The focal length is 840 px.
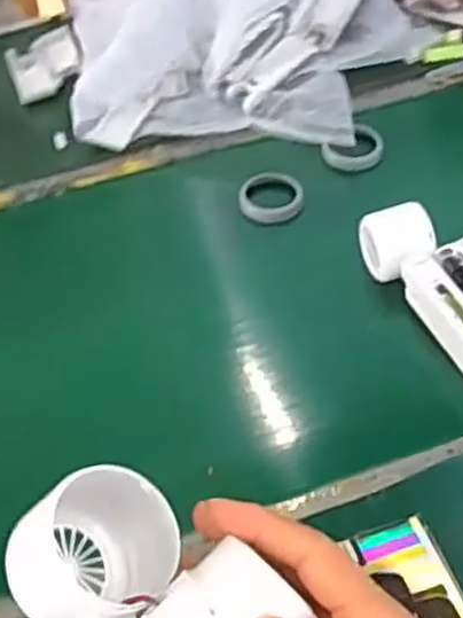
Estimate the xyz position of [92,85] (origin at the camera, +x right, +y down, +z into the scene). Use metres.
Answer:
(-0.143, -0.229, 0.882)

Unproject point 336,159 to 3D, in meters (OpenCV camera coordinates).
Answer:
(0.104, -0.147, 0.842)

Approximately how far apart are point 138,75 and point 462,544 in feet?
1.895

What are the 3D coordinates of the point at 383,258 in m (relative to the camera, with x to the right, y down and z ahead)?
(0.126, -0.041, 0.700)

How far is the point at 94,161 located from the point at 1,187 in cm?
9.6

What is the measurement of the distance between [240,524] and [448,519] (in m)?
0.263

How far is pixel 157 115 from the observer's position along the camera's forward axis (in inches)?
34.41

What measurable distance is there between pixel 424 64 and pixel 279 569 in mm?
747

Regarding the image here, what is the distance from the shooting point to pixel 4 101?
933 millimetres

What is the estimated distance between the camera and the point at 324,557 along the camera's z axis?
12.19 inches

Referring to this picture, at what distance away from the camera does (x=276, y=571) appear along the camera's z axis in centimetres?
31.4

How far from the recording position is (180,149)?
2.823 ft

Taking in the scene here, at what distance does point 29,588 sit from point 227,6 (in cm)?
71.3

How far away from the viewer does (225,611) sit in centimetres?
30.2

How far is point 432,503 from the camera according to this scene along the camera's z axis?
21.67 inches

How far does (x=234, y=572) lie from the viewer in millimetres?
313

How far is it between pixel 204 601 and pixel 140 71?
67.9cm

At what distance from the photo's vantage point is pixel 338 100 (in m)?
0.864
